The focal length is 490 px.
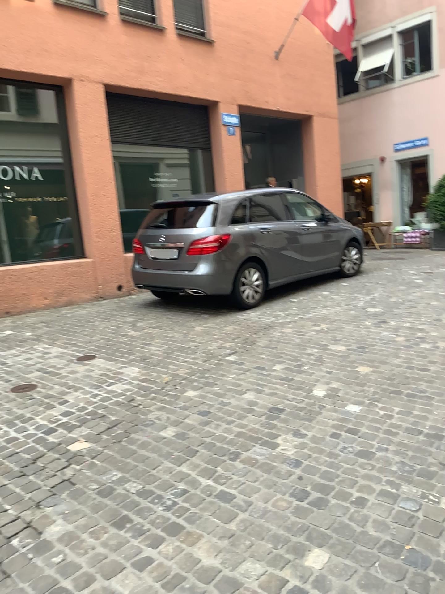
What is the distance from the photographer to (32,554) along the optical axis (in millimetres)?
2061

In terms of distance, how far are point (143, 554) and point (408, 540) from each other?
1.08 meters

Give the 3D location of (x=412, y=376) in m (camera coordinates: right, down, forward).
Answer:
(1.44, 0.64, 3.70)

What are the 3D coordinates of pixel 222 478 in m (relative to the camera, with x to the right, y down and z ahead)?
(0.01, 0.96, 2.53)

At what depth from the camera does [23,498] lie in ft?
8.03

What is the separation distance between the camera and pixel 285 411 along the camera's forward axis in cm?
325

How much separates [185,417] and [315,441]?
878mm

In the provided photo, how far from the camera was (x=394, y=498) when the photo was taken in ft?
7.46

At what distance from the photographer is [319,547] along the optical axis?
78.9 inches

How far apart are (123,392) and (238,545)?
6.20ft

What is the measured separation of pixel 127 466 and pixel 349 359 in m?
2.20

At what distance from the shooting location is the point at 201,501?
2350mm

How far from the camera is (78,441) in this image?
2.98 meters

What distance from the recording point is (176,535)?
6.97ft

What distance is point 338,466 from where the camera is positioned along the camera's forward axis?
8.41 feet

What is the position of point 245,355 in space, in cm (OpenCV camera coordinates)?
(22, 58, 447)
